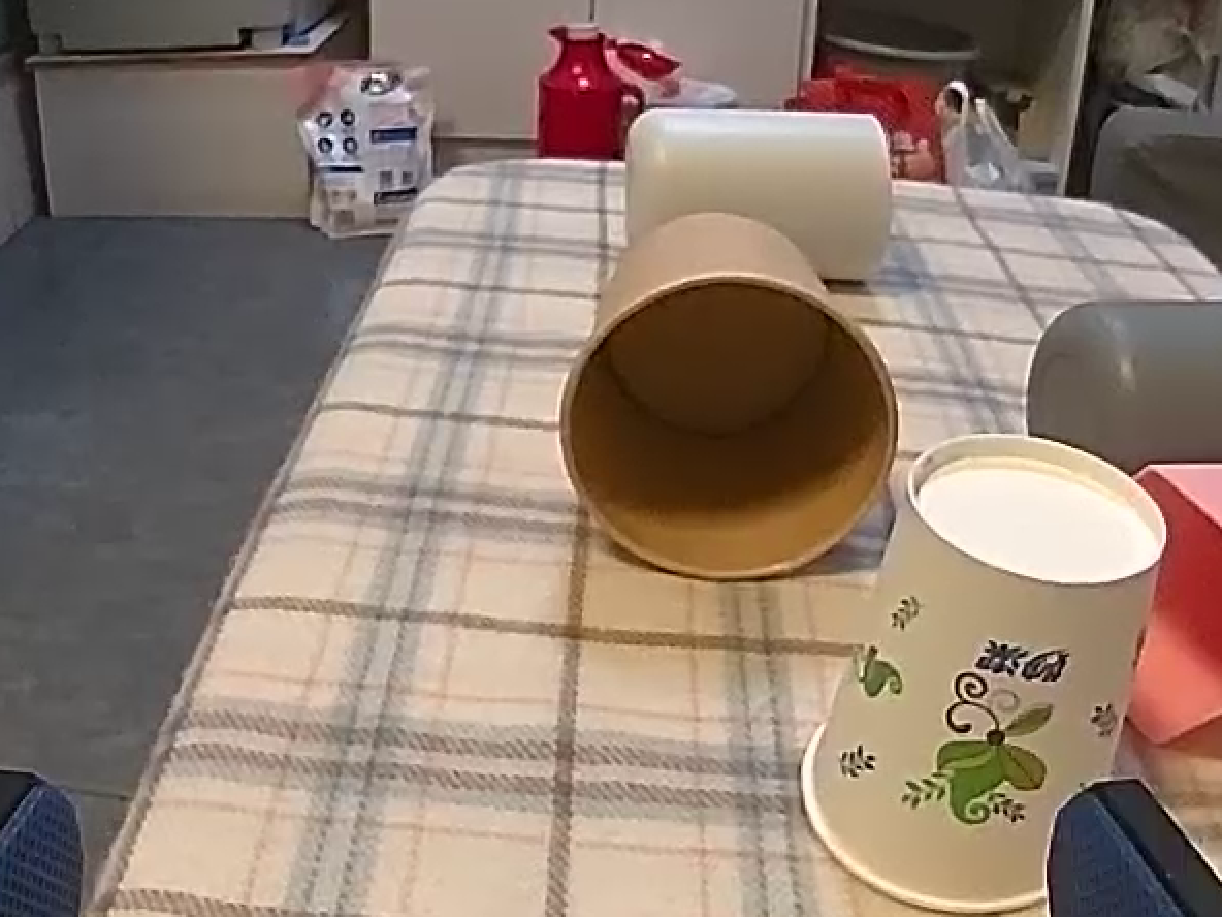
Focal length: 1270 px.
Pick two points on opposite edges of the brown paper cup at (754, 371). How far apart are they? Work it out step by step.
Physical size ≈ 9.4 cm
Endpoints: (667, 573), (804, 259)
Apparent size = √((804 - 667)² + (573 - 259)²) = 343 px
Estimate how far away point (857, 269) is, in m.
0.510
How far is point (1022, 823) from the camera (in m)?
0.235
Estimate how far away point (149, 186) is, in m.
2.007
